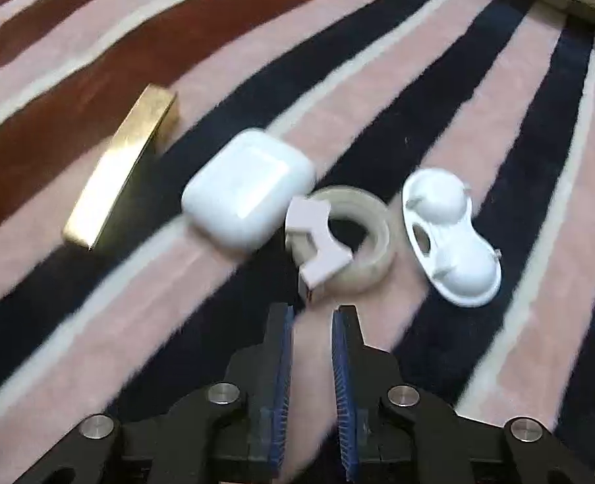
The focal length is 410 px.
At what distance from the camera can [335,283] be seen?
15.0cm

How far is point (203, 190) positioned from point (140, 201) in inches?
1.38

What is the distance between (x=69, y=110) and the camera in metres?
0.199

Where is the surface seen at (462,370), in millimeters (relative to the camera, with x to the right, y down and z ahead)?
(61, 48, 136)

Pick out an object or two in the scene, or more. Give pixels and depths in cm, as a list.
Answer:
- gold bar (124, 173): 16.3 cm
- pink cutter (344, 248): 14.7 cm
- white earbud case (250, 189): 15.8 cm

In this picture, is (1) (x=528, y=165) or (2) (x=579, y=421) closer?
(2) (x=579, y=421)

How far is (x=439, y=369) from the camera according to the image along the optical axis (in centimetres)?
13.7

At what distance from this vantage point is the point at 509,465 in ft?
0.196

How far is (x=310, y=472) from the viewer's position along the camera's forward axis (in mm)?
121

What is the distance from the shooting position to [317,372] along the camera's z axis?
13.8 centimetres

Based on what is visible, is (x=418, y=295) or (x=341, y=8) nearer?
(x=418, y=295)

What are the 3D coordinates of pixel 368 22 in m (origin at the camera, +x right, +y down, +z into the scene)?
(0.048, -0.147, 0.243)

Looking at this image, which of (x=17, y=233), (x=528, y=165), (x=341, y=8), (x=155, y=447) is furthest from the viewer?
(x=341, y=8)

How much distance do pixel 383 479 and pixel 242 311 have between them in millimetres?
92

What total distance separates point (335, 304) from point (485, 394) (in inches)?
2.64

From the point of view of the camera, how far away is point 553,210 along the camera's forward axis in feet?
0.558

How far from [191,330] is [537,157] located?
18.8 centimetres

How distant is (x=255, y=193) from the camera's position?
0.517ft
